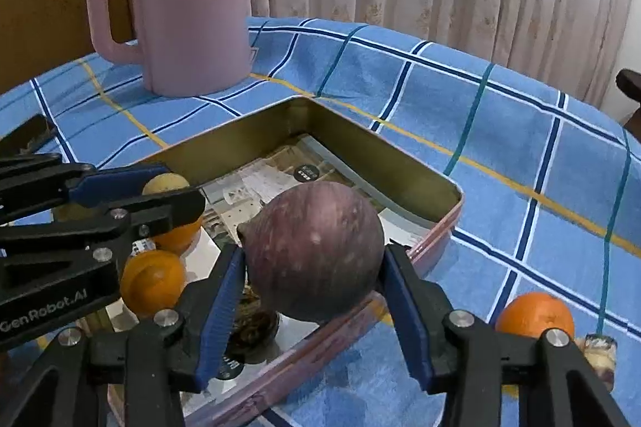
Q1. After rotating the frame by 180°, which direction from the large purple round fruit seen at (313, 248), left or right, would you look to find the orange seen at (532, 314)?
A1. left

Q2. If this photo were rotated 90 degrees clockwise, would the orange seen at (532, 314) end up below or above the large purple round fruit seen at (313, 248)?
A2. below

